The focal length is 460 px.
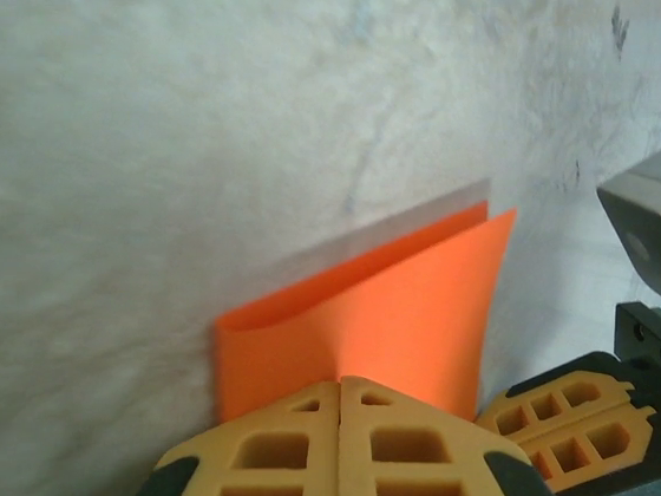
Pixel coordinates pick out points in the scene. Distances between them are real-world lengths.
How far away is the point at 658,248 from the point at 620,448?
0.06 metres

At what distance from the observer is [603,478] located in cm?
12.2

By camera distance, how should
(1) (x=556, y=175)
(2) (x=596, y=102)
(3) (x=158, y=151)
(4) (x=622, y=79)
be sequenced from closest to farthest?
(3) (x=158, y=151) → (1) (x=556, y=175) → (2) (x=596, y=102) → (4) (x=622, y=79)

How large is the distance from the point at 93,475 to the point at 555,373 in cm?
14.8

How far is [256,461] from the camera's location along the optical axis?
0.242 feet

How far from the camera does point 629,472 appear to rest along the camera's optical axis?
0.12m

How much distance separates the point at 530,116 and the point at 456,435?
0.12 m

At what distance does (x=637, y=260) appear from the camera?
150mm

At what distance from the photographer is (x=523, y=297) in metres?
0.18

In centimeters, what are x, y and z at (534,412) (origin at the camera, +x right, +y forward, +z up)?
(6.7, 15.2, -5.4)

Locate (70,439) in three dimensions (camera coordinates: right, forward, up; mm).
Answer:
(-33, 60, -25)

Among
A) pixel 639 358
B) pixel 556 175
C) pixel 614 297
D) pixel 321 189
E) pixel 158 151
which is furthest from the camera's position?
pixel 614 297

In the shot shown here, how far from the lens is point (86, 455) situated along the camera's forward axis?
0.203 feet

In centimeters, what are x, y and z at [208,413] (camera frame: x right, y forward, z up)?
(-2.0, 7.6, -2.7)

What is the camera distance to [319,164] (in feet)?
0.27

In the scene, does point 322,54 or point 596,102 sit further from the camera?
point 596,102

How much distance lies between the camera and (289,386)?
0.09m

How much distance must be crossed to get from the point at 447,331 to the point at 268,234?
75 millimetres

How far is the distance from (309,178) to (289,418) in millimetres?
40

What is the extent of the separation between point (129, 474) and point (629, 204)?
13.5cm

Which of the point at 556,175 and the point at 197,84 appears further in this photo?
the point at 556,175

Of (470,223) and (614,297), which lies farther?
(614,297)

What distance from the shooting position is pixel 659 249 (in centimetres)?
12.8
